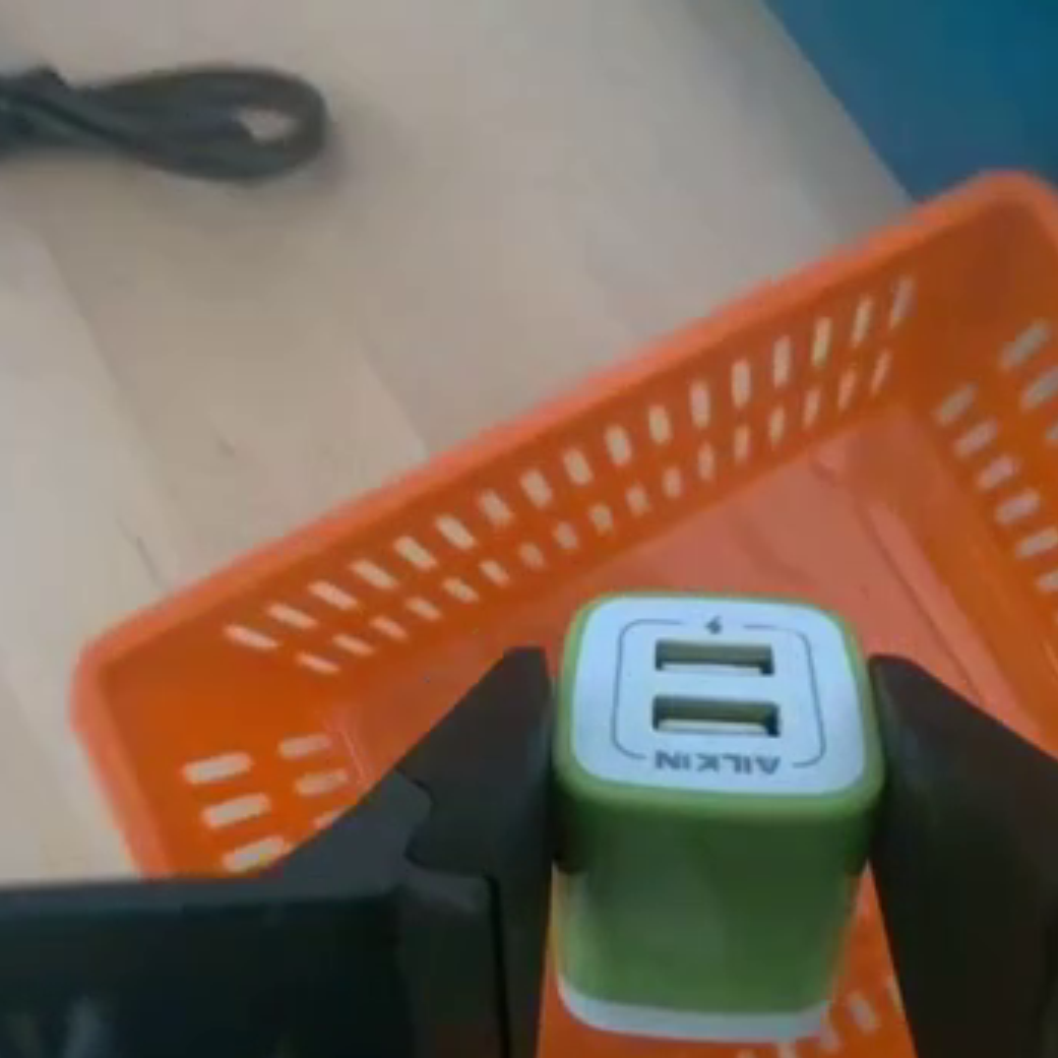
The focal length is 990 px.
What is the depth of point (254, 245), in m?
0.20
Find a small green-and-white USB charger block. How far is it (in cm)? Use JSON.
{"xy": [714, 800], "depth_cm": 8.9}
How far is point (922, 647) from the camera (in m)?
0.18
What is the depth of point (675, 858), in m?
0.09
